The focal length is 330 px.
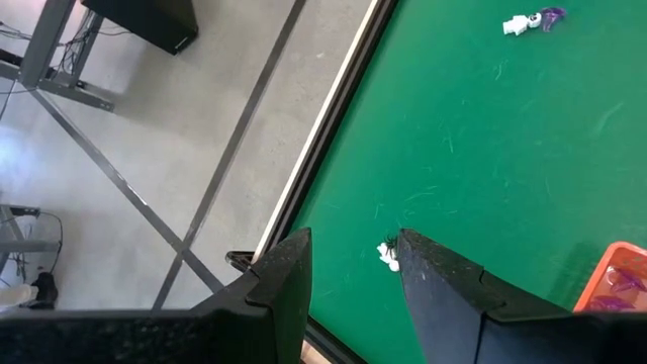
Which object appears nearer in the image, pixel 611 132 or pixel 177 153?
pixel 611 132

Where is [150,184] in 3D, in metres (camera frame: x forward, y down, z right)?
(2.096, -0.003, -1.134)

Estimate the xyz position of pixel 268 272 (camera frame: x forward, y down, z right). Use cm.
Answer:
(7.3, 1.9, -1.3)

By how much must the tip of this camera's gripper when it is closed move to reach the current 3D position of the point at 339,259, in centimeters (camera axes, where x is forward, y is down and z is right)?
(31.4, 7.7, 0.6)

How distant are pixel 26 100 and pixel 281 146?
352.8 centimetres

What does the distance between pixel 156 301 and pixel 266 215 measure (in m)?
0.936

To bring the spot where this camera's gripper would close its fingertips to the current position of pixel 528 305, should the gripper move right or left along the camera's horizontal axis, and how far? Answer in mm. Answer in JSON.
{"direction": "right", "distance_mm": 27}

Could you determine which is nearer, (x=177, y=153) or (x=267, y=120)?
(x=267, y=120)

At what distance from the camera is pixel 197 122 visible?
1948 millimetres

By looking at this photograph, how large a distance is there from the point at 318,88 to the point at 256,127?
1.313 ft

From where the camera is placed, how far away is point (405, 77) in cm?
41.8

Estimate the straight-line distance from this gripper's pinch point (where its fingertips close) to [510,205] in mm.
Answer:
289

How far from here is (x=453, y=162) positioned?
37.2cm

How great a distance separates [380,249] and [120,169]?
2455 millimetres

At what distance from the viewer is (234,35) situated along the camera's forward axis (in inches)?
74.71

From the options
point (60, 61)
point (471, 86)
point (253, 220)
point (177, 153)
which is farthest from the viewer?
point (60, 61)

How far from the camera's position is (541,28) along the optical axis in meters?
0.347

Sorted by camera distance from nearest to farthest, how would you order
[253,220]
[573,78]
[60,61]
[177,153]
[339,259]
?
1. [573,78]
2. [339,259]
3. [253,220]
4. [177,153]
5. [60,61]

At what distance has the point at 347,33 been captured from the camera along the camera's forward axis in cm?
148.2

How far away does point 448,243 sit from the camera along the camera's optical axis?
36.0 cm

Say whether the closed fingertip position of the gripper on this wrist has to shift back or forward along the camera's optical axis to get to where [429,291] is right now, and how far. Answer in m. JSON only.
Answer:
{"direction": "back", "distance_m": 0.028}

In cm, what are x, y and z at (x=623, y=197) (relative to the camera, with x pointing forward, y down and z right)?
(29.2, 1.1, 26.8)

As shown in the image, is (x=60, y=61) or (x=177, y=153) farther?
(x=60, y=61)

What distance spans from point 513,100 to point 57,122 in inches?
147.34

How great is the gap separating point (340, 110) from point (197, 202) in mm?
1586

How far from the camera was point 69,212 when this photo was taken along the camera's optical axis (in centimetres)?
259.0

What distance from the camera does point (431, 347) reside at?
81mm
